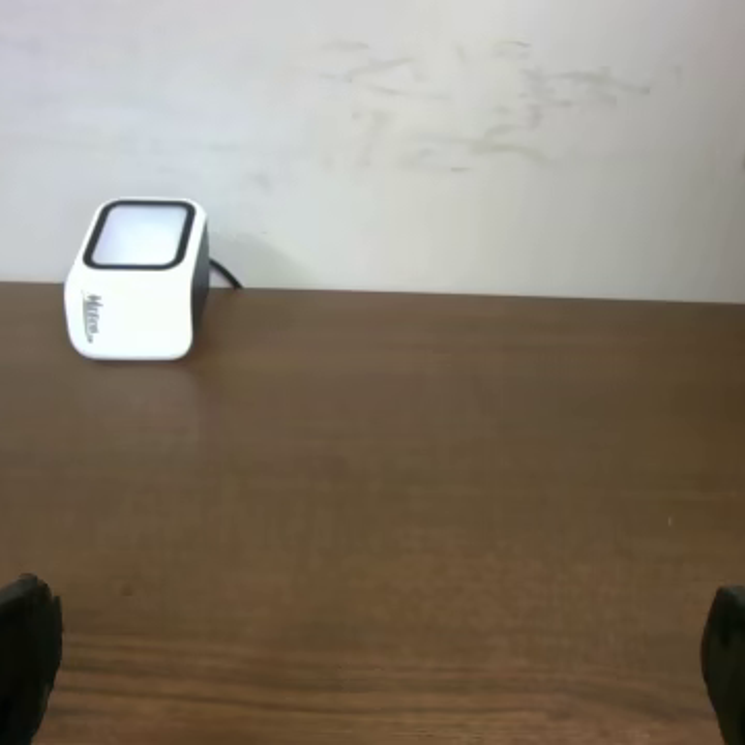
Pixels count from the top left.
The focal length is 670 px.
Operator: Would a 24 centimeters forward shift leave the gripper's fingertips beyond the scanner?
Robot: No
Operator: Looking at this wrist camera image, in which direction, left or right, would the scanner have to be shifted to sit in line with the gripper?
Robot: right
